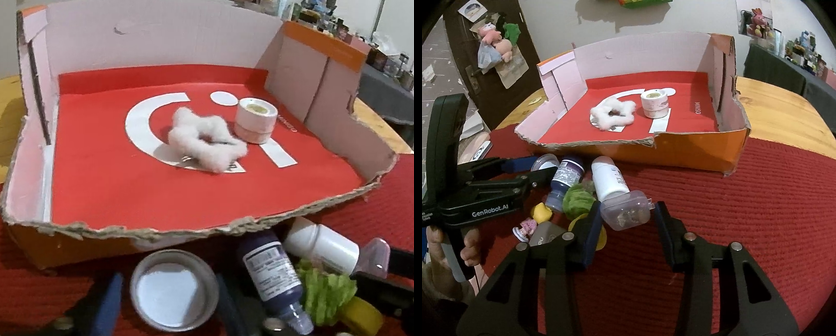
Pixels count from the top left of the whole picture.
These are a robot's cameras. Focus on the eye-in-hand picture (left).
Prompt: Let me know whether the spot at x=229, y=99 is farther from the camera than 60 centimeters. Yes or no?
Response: No

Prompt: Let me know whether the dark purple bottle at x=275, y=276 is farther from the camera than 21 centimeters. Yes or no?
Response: No

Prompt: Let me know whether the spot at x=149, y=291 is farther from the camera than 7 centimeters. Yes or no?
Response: Yes

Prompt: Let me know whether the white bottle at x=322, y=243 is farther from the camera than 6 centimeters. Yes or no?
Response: Yes

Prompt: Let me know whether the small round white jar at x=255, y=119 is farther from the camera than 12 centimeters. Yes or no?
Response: Yes

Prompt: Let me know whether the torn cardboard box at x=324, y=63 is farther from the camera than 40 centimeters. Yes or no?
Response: No

